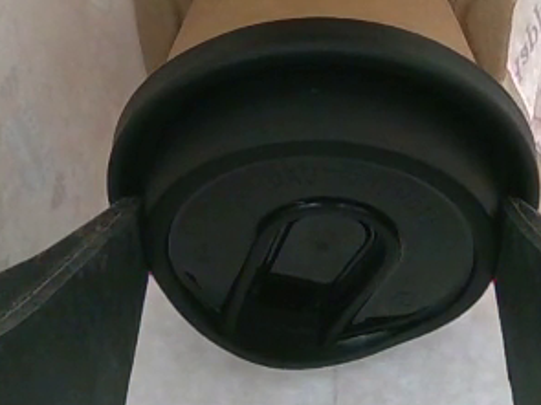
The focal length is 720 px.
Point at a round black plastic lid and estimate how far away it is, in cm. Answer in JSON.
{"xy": [321, 167], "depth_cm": 12.8}
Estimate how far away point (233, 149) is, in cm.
12.5
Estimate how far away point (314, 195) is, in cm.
13.3
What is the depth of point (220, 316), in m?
0.154
